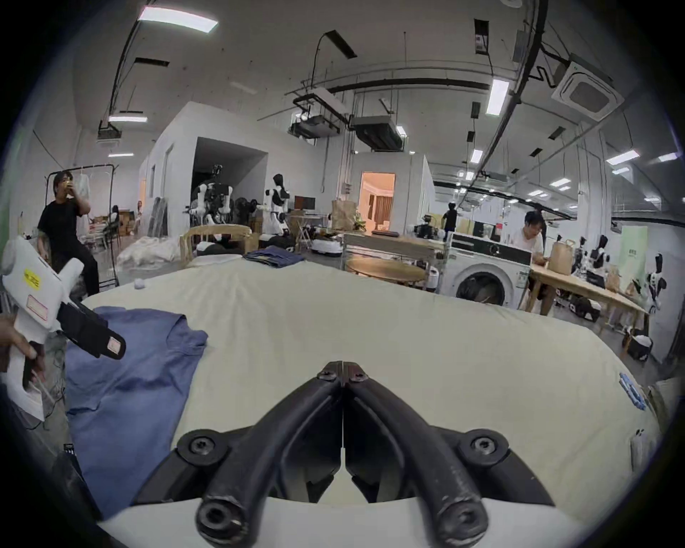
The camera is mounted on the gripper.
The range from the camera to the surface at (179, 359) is 28cm.
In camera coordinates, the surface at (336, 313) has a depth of 57cm.
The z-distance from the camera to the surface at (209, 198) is 238cm.
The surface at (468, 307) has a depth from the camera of 71cm.
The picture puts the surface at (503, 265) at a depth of 100cm.
